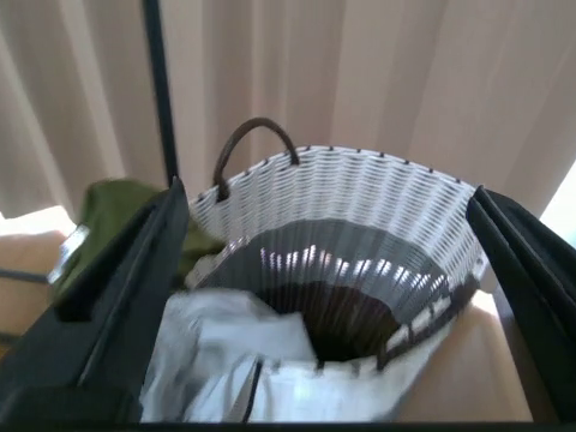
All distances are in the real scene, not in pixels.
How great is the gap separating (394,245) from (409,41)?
0.367 meters

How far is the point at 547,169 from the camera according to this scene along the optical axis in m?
0.750

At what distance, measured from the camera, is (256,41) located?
2.310 ft

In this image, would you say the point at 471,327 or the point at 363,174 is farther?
the point at 471,327

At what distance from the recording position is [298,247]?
2.218 ft

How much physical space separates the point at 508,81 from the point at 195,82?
0.600m

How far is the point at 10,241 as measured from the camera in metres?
0.957

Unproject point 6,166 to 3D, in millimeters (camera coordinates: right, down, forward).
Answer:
(-649, -115, 916)

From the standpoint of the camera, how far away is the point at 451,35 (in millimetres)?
678

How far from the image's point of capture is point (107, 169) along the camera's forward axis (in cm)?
93.5

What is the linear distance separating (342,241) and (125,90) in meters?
0.530

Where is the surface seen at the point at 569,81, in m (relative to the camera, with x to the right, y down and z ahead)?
(0.496, -0.238, 0.664)

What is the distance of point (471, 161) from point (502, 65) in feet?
0.682

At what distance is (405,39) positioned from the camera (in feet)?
2.258

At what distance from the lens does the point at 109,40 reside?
0.730m

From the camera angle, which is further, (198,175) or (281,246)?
(198,175)

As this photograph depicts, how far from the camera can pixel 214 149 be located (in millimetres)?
874

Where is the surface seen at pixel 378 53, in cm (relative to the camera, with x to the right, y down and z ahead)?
(16.7, -29.7, 70.7)

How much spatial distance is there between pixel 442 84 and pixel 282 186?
403 millimetres

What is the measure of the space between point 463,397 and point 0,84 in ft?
3.686
